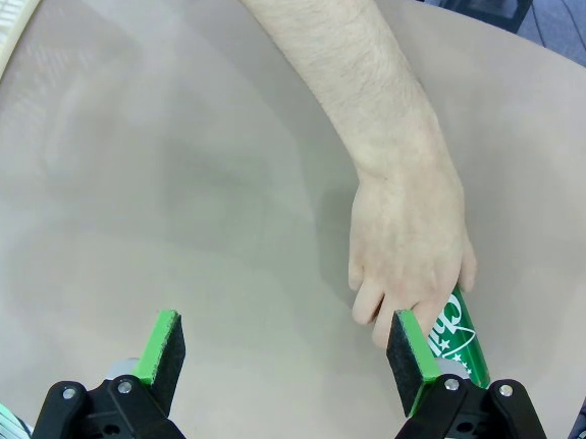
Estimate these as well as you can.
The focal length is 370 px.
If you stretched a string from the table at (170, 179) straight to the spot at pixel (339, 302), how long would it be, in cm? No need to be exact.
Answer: 19 cm.
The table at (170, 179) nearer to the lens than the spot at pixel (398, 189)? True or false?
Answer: False.
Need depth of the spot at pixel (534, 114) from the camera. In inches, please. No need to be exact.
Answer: 12 in.
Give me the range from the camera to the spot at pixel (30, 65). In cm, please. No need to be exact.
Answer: 37 cm.
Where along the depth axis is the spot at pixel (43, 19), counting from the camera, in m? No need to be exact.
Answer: 0.38 m.
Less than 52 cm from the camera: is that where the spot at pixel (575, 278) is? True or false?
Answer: True.
